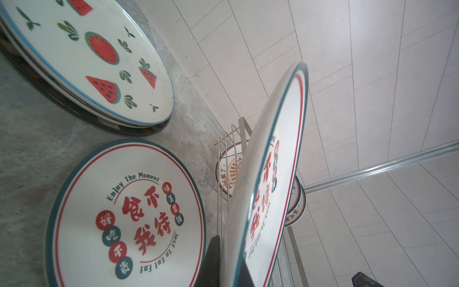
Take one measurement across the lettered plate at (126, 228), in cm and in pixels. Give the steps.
Physical size ~ 19.2 cm
Opposite edges: (50, 213), (203, 212)
Size in pixels = sqrt((203 - 50)**2 + (213 - 212)**2) = 153 px
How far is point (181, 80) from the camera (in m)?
0.450
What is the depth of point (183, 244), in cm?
23.2
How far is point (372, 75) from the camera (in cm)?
52.7
